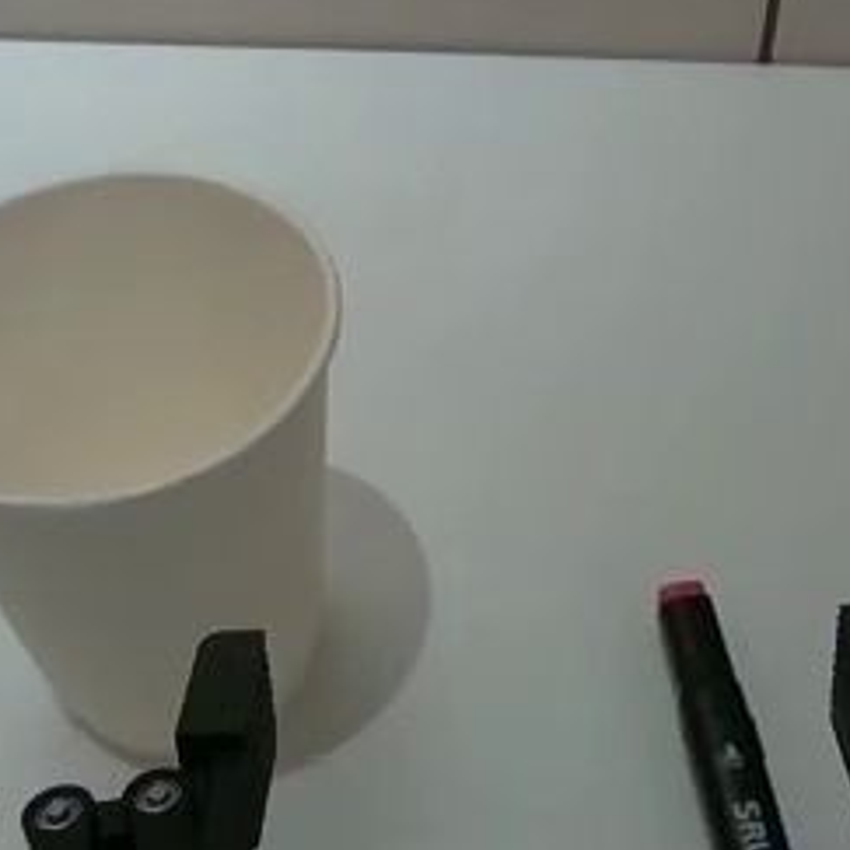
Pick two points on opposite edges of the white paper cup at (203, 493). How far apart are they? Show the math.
True size ~ 12.3 cm
Endpoints: (0, 205), (314, 651)
Size in pixels = sqrt((314 - 0)**2 + (651 - 205)**2) = 545 px
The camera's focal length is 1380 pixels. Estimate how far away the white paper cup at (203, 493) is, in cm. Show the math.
Depth = focal length * true size / size in pixels = 1380 * 12.3 / 545 = 31.1 cm
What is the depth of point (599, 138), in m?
0.484
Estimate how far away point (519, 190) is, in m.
0.465
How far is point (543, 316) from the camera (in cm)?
42.5
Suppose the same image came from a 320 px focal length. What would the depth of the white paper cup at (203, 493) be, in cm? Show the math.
Depth = focal length * true size / size in pixels = 320 * 12.3 / 545 = 7.2 cm
